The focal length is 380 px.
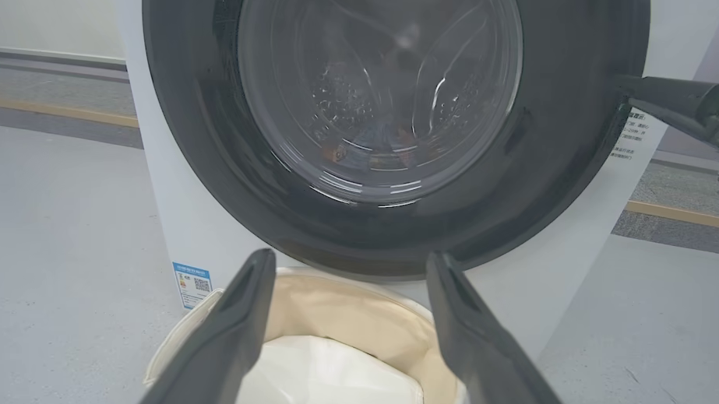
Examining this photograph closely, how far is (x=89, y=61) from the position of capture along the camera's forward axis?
4.958 ft

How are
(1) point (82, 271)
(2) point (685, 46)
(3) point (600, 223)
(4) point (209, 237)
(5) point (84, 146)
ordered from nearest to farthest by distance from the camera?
(2) point (685, 46), (3) point (600, 223), (4) point (209, 237), (1) point (82, 271), (5) point (84, 146)

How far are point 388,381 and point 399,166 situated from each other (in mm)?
295

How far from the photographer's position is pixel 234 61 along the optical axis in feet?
1.429

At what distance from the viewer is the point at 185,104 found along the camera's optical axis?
43.3 centimetres

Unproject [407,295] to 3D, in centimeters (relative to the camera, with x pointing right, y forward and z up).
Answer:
(6.9, 53.6, -13.4)

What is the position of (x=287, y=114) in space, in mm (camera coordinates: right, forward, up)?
(-90, 478, 108)

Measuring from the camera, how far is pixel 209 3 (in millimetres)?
398

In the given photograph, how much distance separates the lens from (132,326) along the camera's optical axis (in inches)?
26.25

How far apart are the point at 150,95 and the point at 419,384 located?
51.1 centimetres

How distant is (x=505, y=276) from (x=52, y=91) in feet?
5.374

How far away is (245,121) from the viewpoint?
465 mm

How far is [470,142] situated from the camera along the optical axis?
421 millimetres

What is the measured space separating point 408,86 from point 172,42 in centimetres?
25.4

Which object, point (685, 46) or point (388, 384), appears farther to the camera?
point (388, 384)

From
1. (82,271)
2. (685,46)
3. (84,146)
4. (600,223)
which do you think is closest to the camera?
(685,46)

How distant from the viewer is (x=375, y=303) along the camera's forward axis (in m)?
0.521

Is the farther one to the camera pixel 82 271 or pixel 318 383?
pixel 82 271

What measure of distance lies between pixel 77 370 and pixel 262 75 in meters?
0.550

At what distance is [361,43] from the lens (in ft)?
1.383

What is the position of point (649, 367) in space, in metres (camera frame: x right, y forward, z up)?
(0.557, 0.693, -0.319)

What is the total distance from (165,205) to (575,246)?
55.3 centimetres
